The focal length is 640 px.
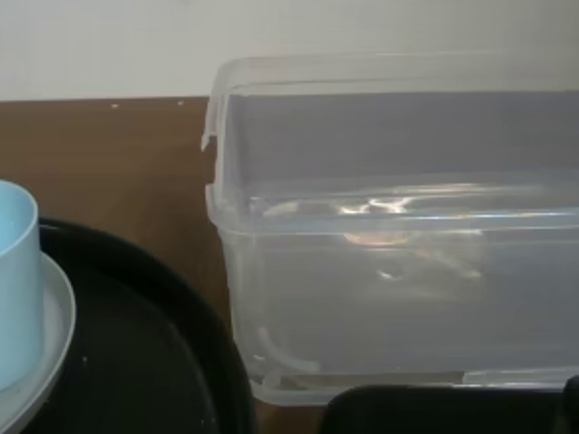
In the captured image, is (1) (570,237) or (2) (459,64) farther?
(2) (459,64)

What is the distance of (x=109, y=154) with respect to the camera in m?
0.53

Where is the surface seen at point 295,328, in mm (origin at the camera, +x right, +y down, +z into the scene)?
(2, 51, 299)

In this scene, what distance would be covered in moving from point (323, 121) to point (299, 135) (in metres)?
0.02

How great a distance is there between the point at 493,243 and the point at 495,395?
6.0cm

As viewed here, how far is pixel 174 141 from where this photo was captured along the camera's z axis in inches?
21.52

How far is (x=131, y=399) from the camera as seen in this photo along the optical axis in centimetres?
31.1

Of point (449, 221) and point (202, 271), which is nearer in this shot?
point (449, 221)

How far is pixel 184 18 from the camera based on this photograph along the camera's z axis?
581 mm

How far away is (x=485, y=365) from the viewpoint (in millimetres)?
322

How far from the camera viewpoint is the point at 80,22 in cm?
57.9

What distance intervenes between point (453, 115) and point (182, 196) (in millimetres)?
200

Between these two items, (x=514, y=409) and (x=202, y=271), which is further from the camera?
(x=202, y=271)

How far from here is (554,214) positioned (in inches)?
10.25

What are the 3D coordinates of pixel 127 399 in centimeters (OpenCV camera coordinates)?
(-7.9, 8.8, 31.1)

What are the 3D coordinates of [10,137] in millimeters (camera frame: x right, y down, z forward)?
(-249, -71, 553)

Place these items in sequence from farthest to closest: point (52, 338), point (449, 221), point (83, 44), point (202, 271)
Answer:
point (83, 44) → point (202, 271) → point (52, 338) → point (449, 221)

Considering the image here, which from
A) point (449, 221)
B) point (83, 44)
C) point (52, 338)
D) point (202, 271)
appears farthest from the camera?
point (83, 44)

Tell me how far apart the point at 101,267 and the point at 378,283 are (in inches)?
7.30

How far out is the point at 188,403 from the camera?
0.31 m

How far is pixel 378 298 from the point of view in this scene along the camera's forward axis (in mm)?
287

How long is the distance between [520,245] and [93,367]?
0.21 metres

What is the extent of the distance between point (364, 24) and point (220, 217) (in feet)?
1.28
